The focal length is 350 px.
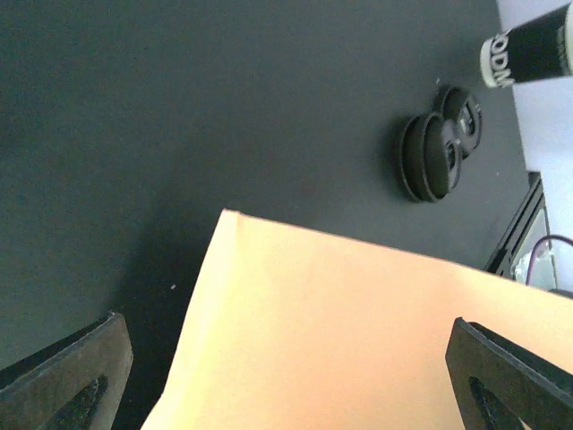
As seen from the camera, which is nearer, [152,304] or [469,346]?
[469,346]

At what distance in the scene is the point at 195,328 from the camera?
0.189m

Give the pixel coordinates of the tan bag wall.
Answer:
(358, 331)

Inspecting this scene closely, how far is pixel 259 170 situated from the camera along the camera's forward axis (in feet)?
0.771

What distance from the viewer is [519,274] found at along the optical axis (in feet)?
1.823

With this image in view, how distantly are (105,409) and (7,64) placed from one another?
15.0 centimetres

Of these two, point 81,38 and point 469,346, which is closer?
point 469,346

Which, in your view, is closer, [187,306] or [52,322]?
[52,322]

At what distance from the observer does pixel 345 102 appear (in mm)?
288

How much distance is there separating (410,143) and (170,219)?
0.761ft

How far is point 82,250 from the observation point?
0.170 m

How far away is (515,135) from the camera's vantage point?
1.787 ft

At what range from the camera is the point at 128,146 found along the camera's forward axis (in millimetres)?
182

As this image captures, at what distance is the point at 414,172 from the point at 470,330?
0.853 ft

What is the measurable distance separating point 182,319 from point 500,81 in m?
0.487

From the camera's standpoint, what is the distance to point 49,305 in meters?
0.162

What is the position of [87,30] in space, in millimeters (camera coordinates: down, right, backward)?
(-90, -97, -168)

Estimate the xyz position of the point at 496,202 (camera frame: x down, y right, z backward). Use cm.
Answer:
(-2.2, 30.1, -50.2)
